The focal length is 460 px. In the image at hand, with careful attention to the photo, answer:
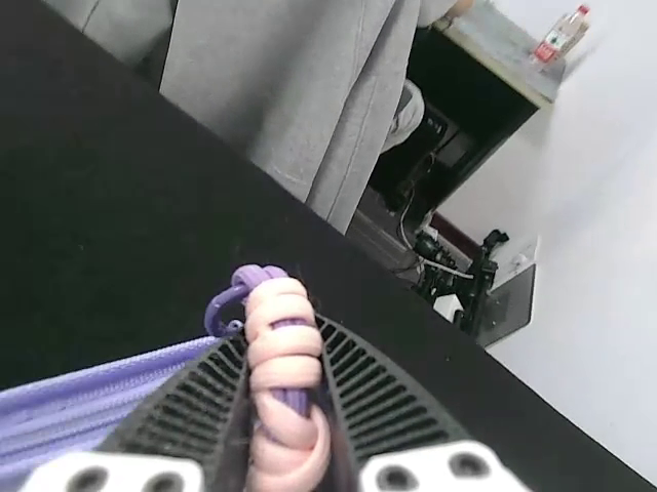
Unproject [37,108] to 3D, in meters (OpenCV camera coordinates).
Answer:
(-0.285, -0.133, 0.465)

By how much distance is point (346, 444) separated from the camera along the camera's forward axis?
3.43 inches

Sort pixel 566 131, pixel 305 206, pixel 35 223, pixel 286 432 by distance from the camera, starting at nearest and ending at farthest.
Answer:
pixel 286 432, pixel 35 223, pixel 305 206, pixel 566 131

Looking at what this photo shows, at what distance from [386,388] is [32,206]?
40.1cm

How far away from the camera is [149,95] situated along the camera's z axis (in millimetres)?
544

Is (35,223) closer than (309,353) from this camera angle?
No

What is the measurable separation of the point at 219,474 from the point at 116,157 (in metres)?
0.448

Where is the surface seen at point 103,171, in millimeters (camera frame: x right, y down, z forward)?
(-212, -68, 450)

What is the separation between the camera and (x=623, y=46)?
1.343m

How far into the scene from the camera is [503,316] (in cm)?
127.9

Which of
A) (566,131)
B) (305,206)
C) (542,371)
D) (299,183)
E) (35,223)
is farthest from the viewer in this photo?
(566,131)

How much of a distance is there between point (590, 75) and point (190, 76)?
51.65 inches

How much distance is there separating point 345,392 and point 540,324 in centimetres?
112.4

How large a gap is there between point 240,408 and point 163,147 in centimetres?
45.5

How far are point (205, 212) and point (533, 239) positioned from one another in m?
1.236

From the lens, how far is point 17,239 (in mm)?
374

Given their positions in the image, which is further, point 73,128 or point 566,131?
point 566,131

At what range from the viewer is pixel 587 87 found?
1449 millimetres

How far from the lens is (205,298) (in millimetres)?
412

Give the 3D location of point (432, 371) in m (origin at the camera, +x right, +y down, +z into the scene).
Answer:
(0.111, 0.131, 0.471)

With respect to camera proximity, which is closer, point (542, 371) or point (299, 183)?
point (299, 183)

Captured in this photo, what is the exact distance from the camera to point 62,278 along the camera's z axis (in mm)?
369

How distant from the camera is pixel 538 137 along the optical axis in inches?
62.63
